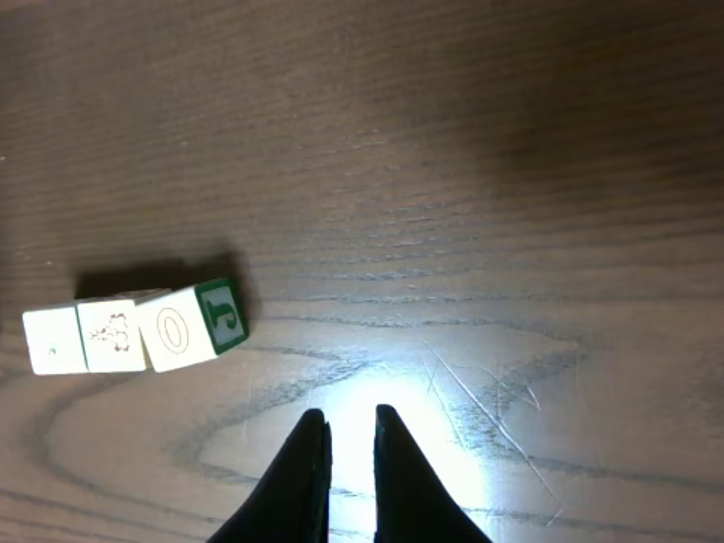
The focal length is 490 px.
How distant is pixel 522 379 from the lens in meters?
0.194

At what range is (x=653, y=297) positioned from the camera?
17.9 centimetres

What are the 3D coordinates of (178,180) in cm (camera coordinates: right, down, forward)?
(-8.3, -4.1, 21.7)

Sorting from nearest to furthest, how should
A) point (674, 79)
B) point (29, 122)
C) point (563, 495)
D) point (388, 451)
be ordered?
point (388, 451)
point (674, 79)
point (563, 495)
point (29, 122)

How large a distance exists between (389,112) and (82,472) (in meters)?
0.241

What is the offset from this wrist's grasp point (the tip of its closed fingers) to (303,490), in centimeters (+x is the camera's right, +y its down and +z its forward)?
(-0.3, -0.6, -3.2)

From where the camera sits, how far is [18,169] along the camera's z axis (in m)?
0.237

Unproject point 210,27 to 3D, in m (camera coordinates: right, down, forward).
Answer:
(-0.065, -0.104, 0.204)

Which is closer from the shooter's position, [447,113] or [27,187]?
[447,113]

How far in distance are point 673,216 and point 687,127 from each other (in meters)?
0.030

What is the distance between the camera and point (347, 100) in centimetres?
19.5

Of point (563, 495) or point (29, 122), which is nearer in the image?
point (563, 495)

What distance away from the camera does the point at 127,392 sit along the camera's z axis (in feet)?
0.784

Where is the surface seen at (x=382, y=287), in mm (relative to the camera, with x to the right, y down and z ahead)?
(8, 6, 202)

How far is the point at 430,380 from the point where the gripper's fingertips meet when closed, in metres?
0.113

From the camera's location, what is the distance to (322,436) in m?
0.080

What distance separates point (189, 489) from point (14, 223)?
0.531ft

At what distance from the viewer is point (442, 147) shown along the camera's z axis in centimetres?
18.9

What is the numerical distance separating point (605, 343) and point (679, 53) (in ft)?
0.338

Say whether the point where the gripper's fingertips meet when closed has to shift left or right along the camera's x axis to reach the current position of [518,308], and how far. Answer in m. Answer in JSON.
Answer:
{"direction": "right", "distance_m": 0.064}

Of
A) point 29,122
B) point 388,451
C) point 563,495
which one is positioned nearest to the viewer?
point 388,451

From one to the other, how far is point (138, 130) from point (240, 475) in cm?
16.8

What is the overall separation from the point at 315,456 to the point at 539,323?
13.9 centimetres

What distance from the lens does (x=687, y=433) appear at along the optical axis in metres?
0.183

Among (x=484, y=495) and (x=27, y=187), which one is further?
(x=27, y=187)

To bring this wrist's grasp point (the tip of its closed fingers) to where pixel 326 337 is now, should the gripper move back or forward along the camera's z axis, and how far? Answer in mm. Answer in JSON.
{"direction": "forward", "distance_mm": 116}

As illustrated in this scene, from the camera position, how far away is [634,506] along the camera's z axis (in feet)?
0.625
